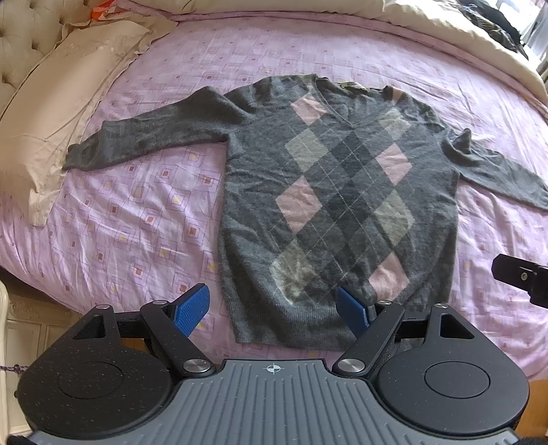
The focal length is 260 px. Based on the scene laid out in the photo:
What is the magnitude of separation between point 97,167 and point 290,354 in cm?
48.0

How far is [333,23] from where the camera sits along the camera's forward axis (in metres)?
0.602

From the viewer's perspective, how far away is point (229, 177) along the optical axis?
393 millimetres

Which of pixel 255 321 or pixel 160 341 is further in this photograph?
pixel 255 321

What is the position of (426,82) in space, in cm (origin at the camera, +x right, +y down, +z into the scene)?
(37.4, -34.6, 49.1)

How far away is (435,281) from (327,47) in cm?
58.3

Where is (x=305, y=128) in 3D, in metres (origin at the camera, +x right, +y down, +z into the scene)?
(0.054, -0.163, 0.429)

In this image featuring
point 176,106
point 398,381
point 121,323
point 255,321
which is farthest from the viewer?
point 176,106

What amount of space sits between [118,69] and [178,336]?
78.0cm

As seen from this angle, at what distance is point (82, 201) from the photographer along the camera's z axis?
1.315 ft

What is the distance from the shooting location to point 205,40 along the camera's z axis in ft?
1.878

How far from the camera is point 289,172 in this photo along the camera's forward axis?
39.7 centimetres

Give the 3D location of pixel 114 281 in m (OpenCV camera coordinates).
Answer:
(-0.254, 0.093, 0.351)

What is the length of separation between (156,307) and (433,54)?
898 mm

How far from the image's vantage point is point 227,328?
328 mm

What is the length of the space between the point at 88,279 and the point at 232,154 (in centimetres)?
32.4

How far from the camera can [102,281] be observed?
350mm

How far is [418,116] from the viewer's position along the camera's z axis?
0.442 metres

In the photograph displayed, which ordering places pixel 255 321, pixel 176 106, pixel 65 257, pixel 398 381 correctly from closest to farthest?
pixel 398 381 → pixel 255 321 → pixel 65 257 → pixel 176 106

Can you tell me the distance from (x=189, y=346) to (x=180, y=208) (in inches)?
13.34

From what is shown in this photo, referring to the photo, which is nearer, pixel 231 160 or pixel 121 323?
pixel 121 323

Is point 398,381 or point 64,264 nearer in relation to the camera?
point 398,381

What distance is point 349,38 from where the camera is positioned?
0.565 m
